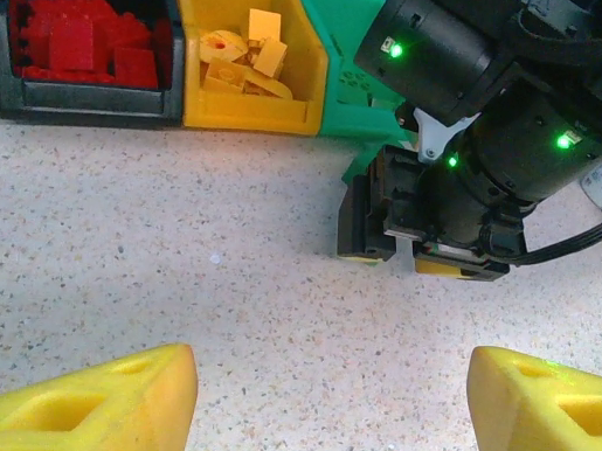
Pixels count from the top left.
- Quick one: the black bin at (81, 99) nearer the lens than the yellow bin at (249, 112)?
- yes
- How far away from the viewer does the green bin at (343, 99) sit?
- ~439 mm
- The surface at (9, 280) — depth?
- ~280 mm
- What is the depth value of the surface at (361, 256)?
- ~297 mm
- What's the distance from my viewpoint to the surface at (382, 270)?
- ~382 mm
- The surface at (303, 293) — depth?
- ~344 mm
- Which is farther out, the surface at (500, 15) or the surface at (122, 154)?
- the surface at (122, 154)
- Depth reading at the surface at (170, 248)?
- ~328 mm
